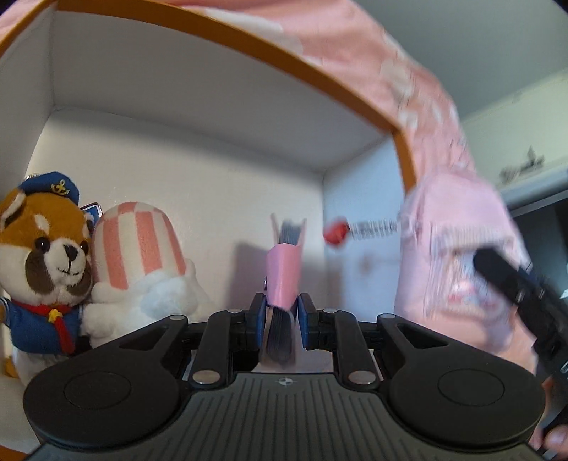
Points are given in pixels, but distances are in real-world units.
Now find how far point 471,88 is from point 203,400.
=> 260.9 centimetres
So how much further back is point 387,46 than point 214,256, then?
=> 17.2 centimetres
Assess if point 471,88 is at a larger distance from the camera than point 203,400. Answer yes or no.
=> yes
Estimate how far point 498,309 lies from point 214,256 in the physical scene.
=> 19.9 centimetres
What's the distance from my viewpoint to point 429,81?
=> 88.7 centimetres
which of point 274,398 and point 498,309 does the camera see from farther away
=> point 498,309
Calculate the distance from point 387,46 to point 429,81.
=> 76.1 centimetres
